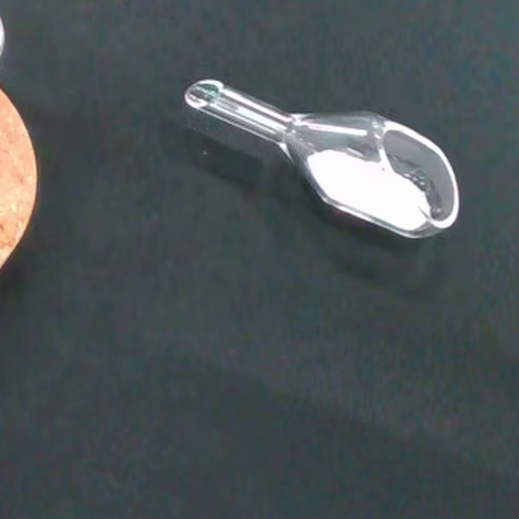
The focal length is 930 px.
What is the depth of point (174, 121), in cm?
32.1
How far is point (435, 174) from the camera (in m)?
0.339
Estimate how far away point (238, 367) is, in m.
0.294
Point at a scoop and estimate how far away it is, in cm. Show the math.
Location: (373, 168)
Edge pixels: (186, 92), (459, 204)
Apparent size = √((459 - 186)² + (204 - 92)²) = 295 px
Actual size ≈ 10.8 cm
Depth = focal length × actual size / apparent size = 930 × 10.8 / 295 = 34.0 cm
